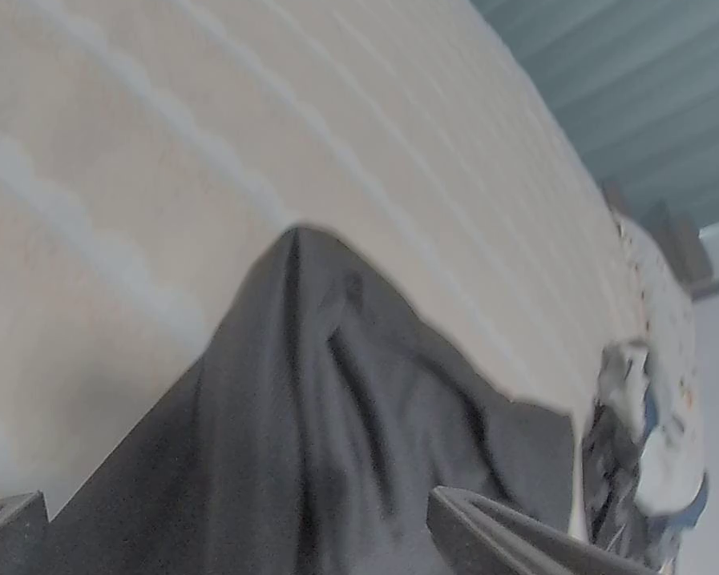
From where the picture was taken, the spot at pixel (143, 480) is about 11cm away.
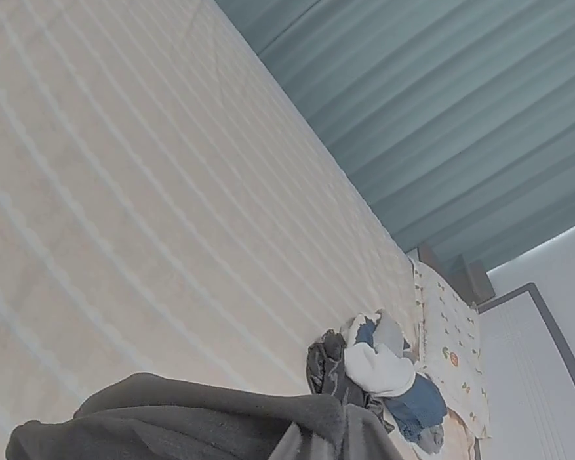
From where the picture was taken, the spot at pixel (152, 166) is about 56cm away.
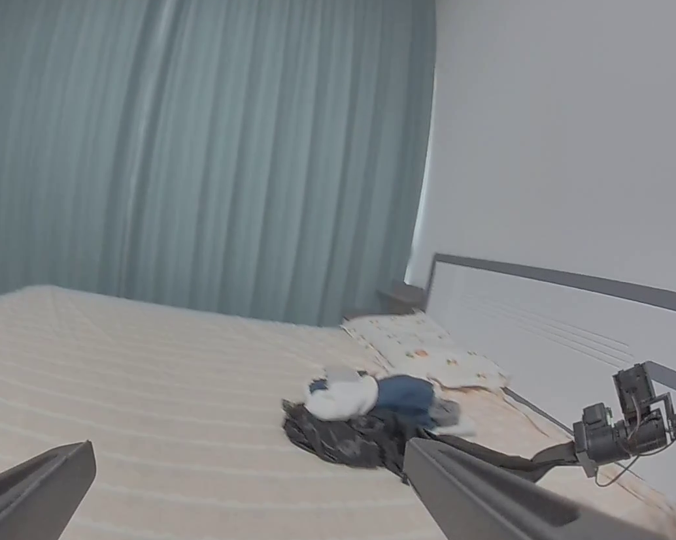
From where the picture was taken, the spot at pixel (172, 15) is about 159cm away.
